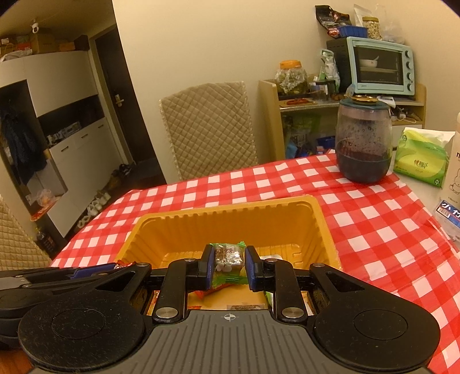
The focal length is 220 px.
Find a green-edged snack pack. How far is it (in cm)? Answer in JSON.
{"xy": [226, 255], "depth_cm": 13.2}
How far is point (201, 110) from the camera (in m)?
0.988
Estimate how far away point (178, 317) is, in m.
0.055
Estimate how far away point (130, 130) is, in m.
2.824
